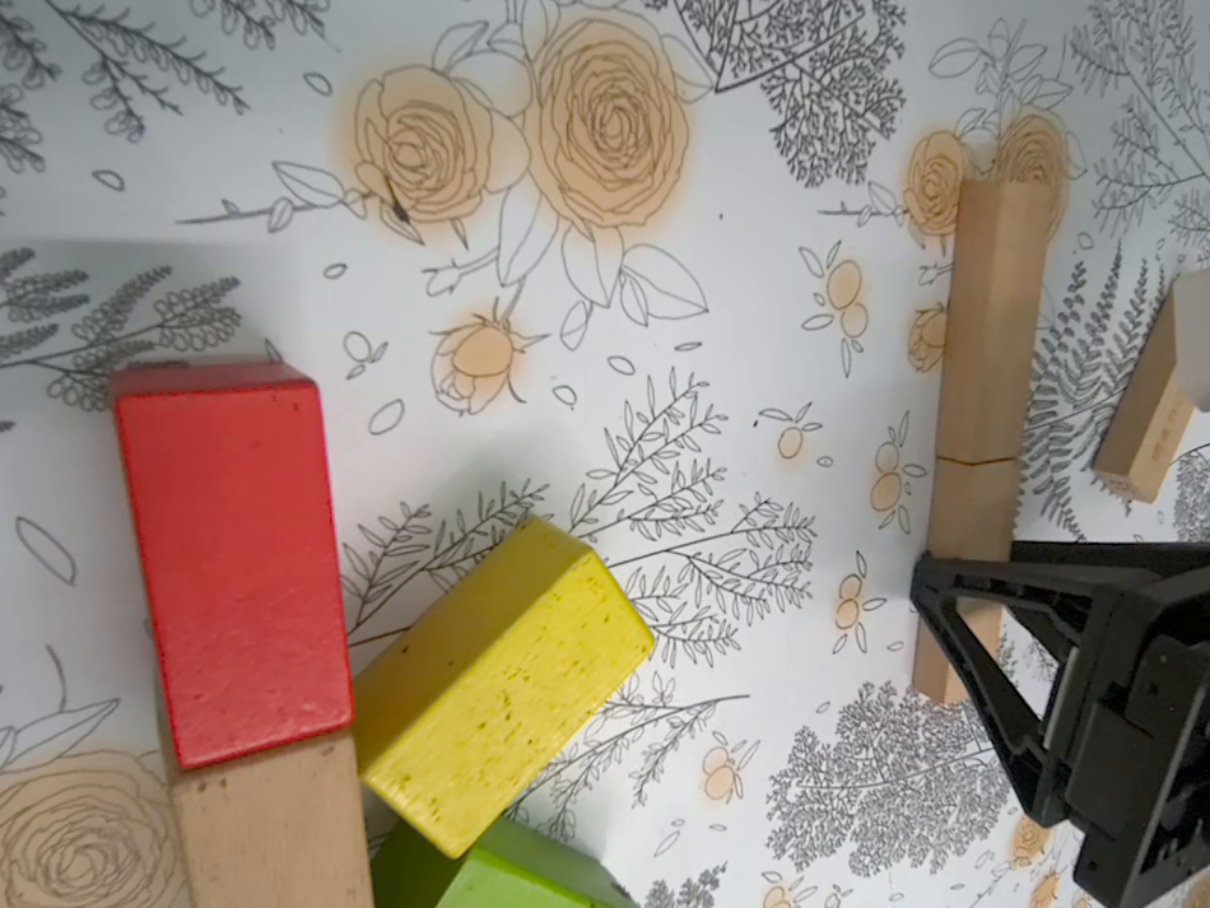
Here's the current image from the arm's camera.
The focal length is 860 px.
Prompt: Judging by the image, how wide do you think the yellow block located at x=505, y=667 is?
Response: about 39 mm

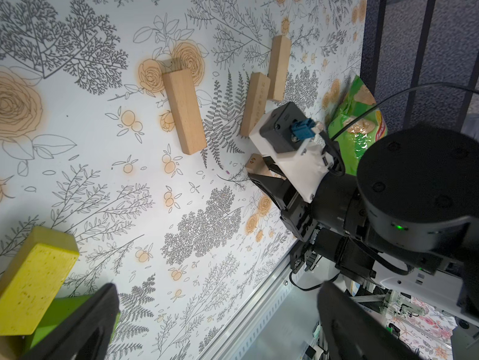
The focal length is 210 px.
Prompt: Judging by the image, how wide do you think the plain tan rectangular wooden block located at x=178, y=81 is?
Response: about 27 mm

